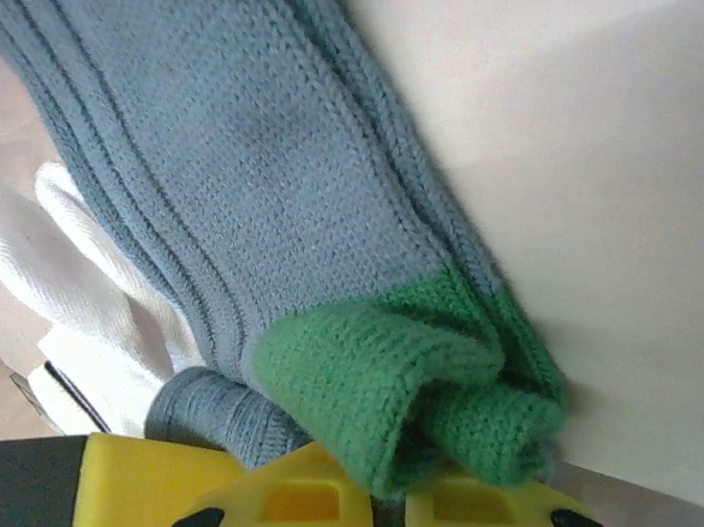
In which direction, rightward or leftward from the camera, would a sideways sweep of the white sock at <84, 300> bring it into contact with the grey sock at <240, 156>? Rightward.
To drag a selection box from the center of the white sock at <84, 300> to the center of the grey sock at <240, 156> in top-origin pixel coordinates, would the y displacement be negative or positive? Negative.
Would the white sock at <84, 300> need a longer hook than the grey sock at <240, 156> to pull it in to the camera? Yes.
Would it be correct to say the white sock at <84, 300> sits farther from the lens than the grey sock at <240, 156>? Yes.
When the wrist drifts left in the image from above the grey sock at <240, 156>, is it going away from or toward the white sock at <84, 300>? Toward.
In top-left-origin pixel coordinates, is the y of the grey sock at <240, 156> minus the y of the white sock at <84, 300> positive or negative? Negative.
